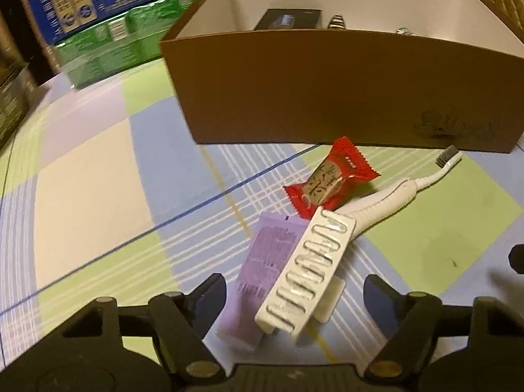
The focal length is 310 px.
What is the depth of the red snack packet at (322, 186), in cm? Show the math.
Physical size ≈ 6.8 cm
Edge pixels: (296, 209), (361, 154)
Apparent size = √((361 − 296)² + (209 − 154)²) = 85 px
Depth = focal length × physical size ÷ apparent size = 310 × 6.8 ÷ 85 = 24.8 cm
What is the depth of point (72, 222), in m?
0.256
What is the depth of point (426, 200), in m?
0.254
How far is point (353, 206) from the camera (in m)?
0.236
